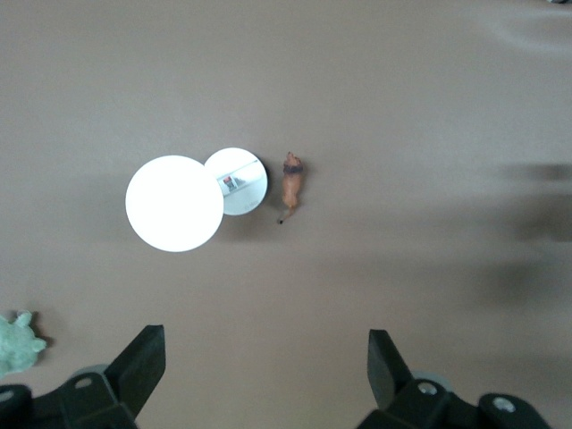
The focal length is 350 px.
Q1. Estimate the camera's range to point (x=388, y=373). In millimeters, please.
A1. 118 millimeters

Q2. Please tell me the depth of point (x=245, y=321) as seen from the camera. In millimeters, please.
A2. 674 millimeters

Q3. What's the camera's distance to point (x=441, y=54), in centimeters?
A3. 62.4 centimeters

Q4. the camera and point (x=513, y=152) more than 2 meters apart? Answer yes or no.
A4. No

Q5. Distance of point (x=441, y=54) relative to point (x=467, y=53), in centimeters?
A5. 4.9 centimeters

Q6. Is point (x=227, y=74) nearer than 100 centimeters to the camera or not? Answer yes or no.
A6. Yes

